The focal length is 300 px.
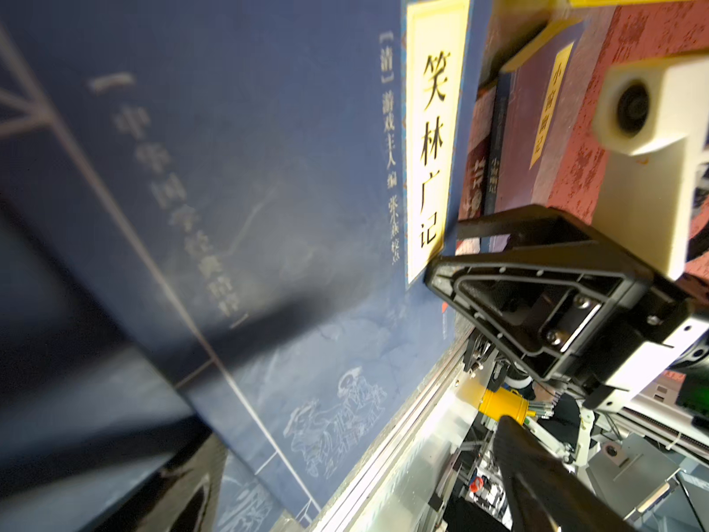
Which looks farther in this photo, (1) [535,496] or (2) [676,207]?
(2) [676,207]

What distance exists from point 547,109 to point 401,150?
244 mm

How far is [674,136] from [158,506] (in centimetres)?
19.6

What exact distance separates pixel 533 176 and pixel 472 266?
0.768 ft

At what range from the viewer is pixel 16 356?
53mm

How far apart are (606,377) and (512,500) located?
8.5 cm

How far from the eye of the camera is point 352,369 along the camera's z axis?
123mm

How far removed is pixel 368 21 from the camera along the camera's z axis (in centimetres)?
6.8

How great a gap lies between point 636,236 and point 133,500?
0.673 ft

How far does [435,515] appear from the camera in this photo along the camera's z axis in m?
0.73

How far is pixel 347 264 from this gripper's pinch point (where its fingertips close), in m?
0.05

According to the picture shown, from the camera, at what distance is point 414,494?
505 millimetres

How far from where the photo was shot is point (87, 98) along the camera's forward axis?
0.149 ft

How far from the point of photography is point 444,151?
0.11 meters

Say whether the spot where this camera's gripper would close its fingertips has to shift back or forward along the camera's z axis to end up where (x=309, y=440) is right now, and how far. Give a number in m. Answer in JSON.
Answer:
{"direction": "forward", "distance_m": 0.023}

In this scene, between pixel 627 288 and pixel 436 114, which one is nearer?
pixel 436 114

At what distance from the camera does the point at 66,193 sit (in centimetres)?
4.7

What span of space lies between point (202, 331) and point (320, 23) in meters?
0.07

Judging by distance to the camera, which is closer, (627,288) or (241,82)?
(241,82)

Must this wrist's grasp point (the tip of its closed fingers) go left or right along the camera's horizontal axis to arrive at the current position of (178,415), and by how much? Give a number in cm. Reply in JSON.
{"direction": "left", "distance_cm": 4.8}

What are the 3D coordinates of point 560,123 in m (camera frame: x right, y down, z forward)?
(0.299, -0.192, 0.426)

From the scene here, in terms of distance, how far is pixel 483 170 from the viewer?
0.721 ft

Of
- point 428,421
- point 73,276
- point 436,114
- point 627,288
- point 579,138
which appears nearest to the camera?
point 73,276

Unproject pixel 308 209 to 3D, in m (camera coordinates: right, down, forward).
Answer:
(-0.012, -0.013, 0.076)

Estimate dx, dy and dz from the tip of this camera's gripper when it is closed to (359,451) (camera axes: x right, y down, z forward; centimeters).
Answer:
(0.2, 4.3, 6.8)

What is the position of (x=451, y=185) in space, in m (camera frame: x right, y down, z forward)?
(0.042, -0.032, 0.127)

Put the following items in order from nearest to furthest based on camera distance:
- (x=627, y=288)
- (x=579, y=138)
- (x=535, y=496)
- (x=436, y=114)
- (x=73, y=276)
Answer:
(x=73, y=276)
(x=535, y=496)
(x=436, y=114)
(x=627, y=288)
(x=579, y=138)
